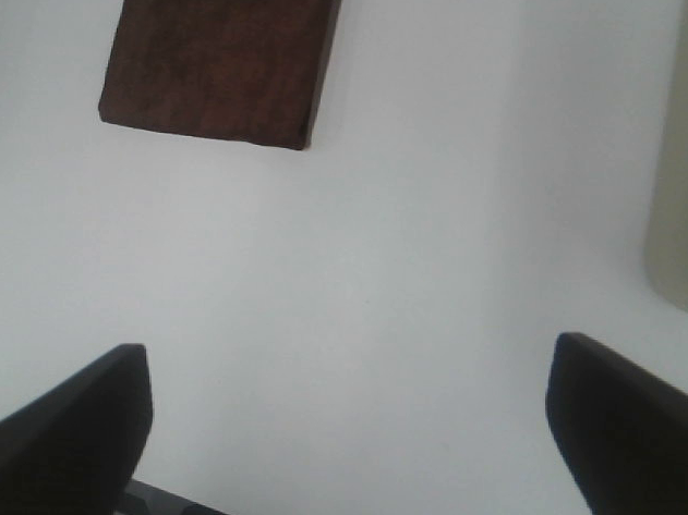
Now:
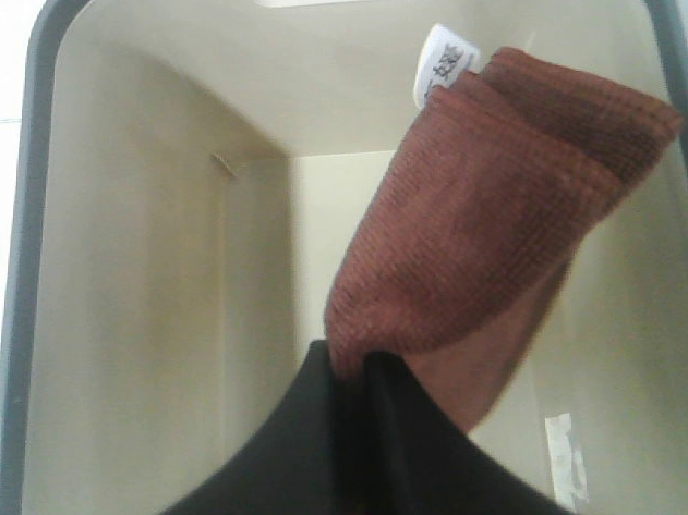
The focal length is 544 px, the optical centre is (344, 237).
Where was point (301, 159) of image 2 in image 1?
out of view
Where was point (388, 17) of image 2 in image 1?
out of view
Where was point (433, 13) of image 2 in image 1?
out of view
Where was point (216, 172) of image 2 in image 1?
out of view
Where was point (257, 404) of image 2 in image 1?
out of view
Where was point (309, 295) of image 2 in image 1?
out of view
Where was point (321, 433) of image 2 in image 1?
on the gripper
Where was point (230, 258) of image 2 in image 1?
out of view
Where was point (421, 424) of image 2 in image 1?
on the gripper
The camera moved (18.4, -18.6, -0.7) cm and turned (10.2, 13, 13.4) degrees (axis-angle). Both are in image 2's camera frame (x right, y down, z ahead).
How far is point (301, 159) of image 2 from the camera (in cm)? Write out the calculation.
Same point in image 1: out of view, so can't triangulate
Depth ≈ 41.6 cm
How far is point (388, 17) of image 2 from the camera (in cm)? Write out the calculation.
Same point in image 1: out of view, so can't triangulate
Depth ≈ 26.6 cm
